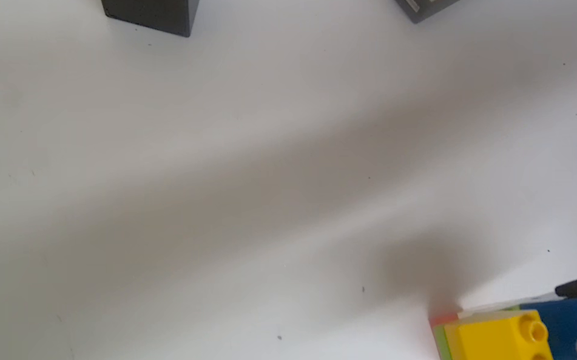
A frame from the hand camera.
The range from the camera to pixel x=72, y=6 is 0.336 meters.
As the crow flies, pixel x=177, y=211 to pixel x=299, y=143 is 0.106 meters.
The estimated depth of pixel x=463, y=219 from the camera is 0.330 meters.
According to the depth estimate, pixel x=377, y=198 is 0.323 meters from the camera.
